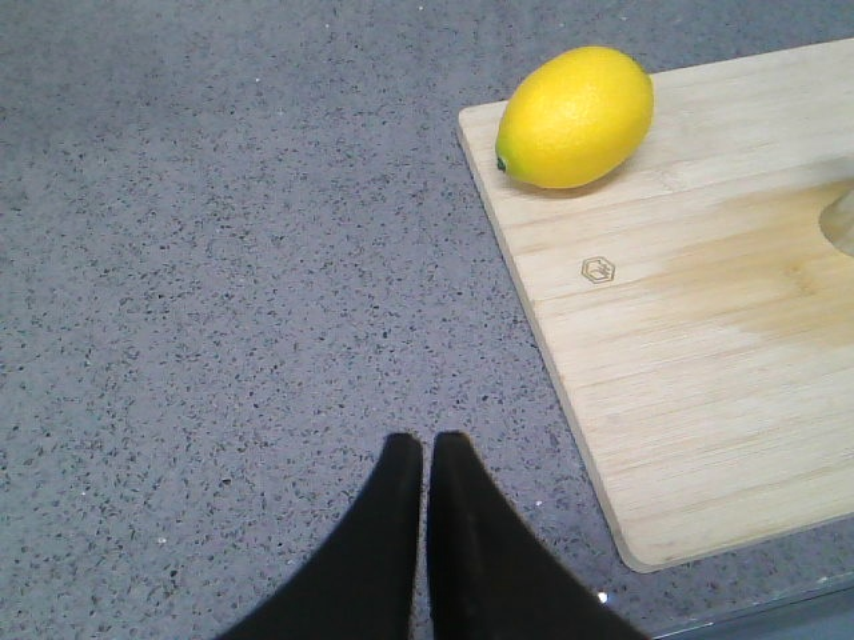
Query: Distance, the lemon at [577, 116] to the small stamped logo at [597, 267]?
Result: 2.9 inches.
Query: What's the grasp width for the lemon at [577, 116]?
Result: 3.2 inches.
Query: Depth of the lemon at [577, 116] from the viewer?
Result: 12.5 inches.
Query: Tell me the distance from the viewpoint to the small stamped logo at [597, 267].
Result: 13.1 inches.
